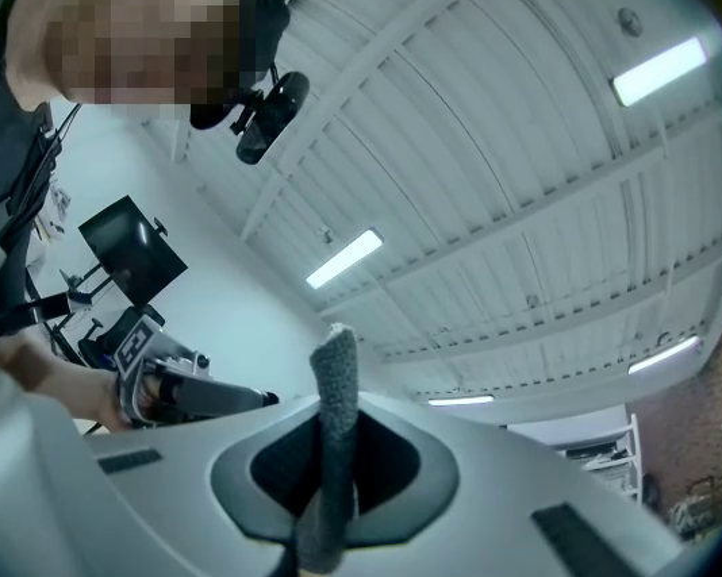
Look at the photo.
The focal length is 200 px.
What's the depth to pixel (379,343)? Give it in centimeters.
380.4 cm
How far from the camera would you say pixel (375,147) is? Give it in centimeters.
177.1 cm
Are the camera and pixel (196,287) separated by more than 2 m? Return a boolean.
true
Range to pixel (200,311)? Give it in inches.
91.4 in
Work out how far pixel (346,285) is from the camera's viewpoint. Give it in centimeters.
311.6 cm
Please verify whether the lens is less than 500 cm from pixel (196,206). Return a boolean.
true
